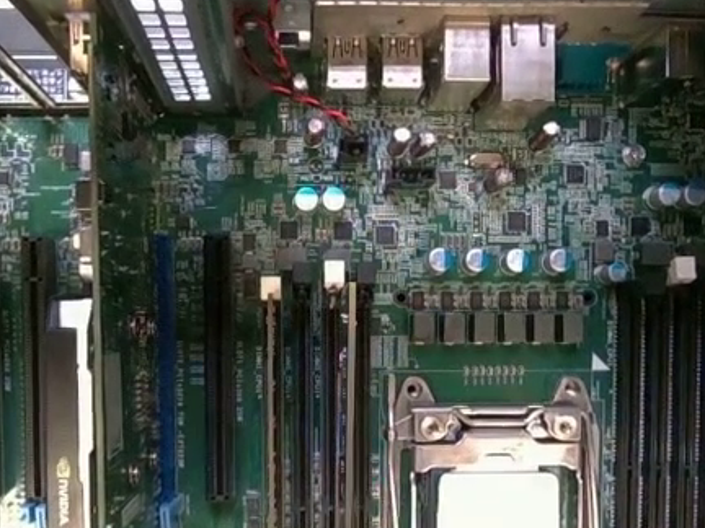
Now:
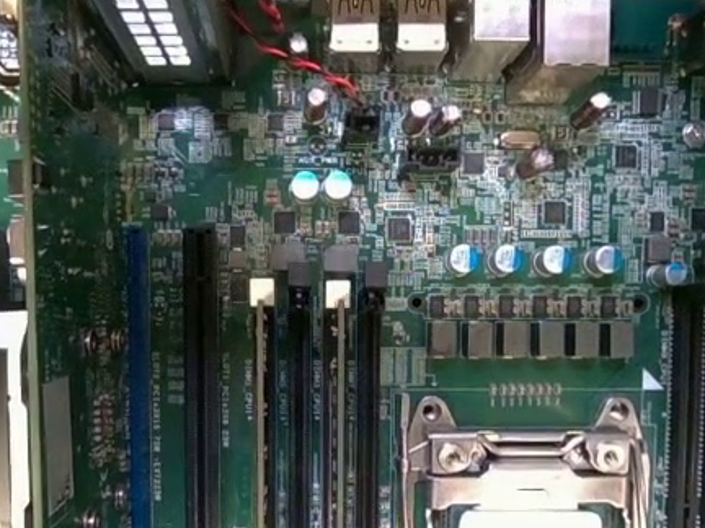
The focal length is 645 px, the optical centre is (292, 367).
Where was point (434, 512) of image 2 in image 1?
[417, 475]
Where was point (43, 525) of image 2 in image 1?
[104, 467]
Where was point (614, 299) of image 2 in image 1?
[567, 293]
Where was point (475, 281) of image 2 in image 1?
[450, 279]
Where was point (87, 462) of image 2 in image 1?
[131, 424]
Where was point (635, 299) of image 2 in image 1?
[585, 293]
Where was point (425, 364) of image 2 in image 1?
[408, 349]
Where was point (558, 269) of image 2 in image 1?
[519, 269]
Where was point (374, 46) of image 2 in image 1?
[363, 84]
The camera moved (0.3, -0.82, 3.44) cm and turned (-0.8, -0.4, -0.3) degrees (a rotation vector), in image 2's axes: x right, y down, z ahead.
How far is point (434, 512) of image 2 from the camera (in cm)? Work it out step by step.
Match in image 1: (417, 475)
Lens distortion: small
Without the rotation = (417, 475) rotated by (0.8, 0.4, 0.3) degrees = (421, 467)
Parallax in y = 467 - 512 = -45 px
Pixels from centre = 467 - 367 = 100 px
Depth = (focal length × move down - pixels from centre × move ahead) / parallax = (645 × (-0.82) - 100 × 3.44) / (-45) = (-528.9 - 344) / (-45) = -872.9 / (-45) = 19.4 cm
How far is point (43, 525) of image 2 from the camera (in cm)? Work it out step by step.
Match in image 1: (104, 467)
Lens distortion: small
Without the rotation = (104, 467) rotated by (0.8, 0.4, 0.3) degrees = (109, 457)
Parallax in y = 457 - 525 = -68 px
Pixels from centre = 457 - 367 = 90 px
Depth = (focal length × move down - pixels from centre × move ahead) / parallax = (645 × (-0.82) - 90 × 3.44) / (-68) = (-528.9 - 309.6) / (-68) = -838.5 / (-68) = 12.3 cm
